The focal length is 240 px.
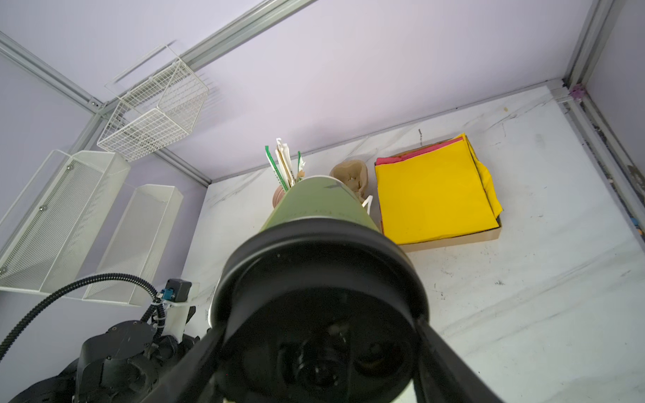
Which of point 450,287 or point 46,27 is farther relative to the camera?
point 46,27

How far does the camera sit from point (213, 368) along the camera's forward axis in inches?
3.11

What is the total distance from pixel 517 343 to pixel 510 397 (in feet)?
0.242

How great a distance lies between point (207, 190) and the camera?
3.228ft

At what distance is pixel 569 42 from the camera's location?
0.498 meters

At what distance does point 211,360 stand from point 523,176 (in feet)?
2.010

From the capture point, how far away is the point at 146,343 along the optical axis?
31.2cm

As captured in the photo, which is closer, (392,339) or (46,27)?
(392,339)

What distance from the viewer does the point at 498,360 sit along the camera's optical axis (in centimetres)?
39.4

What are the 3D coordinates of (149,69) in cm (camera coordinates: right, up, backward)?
(-44.1, 31.6, -58.6)

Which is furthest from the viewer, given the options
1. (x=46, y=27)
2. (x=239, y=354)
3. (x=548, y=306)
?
(x=46, y=27)

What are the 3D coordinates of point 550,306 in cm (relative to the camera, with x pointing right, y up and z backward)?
(36.9, -15.9, -39.4)

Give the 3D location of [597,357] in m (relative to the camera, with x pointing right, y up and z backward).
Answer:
(0.394, -0.209, -0.351)

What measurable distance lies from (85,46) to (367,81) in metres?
0.687

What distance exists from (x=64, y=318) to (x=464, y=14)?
111.4 cm

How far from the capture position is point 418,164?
1.815ft

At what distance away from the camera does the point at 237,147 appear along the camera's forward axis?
837mm

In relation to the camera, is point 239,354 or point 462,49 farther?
point 462,49

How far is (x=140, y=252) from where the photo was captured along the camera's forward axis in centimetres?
66.9

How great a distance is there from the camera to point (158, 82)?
1.944ft

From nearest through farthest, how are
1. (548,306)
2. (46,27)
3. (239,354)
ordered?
(239,354)
(548,306)
(46,27)

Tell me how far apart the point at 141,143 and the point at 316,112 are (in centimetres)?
46.2

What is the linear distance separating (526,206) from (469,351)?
0.909ft
